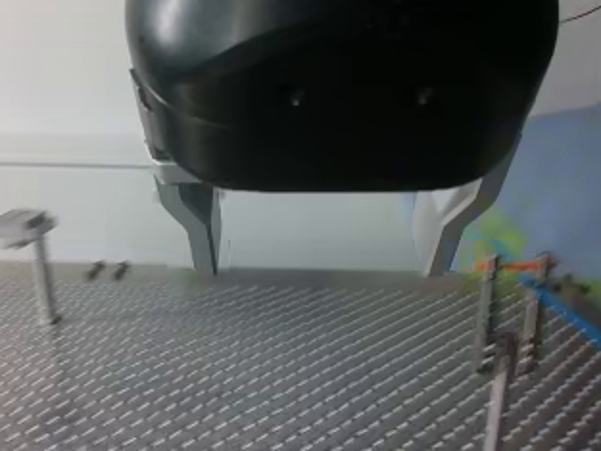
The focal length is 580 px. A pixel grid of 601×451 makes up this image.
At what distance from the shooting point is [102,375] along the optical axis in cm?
46.8

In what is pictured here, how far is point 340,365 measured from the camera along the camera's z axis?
1.624 ft

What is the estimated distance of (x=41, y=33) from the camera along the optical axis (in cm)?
130.4

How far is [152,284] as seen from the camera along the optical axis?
2.123ft

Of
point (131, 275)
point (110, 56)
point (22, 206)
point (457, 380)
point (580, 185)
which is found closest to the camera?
point (457, 380)

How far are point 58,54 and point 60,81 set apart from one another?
0.059m

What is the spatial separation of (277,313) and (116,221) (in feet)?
2.216

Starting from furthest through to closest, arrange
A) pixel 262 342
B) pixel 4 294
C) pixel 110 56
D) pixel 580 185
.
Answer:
pixel 110 56 → pixel 580 185 → pixel 4 294 → pixel 262 342

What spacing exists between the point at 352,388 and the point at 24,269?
17.02 inches

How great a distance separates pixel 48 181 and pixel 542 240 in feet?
2.953

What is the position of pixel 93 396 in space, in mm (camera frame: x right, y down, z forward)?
(-159, 131, 438)

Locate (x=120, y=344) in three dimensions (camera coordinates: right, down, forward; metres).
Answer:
(-0.162, 0.107, 0.515)

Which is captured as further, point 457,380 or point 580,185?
point 580,185

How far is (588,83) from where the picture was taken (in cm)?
128.3

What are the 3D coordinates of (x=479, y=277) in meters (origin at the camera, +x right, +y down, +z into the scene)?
(0.211, 0.062, 0.700)

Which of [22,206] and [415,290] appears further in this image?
[22,206]

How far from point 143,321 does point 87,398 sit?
0.430 ft

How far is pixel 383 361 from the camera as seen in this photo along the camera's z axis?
0.504 metres

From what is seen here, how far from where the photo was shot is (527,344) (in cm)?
29.3

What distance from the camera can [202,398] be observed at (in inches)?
17.39

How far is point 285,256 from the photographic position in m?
1.174

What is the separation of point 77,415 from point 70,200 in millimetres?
812

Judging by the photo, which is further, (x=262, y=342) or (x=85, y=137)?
(x=85, y=137)
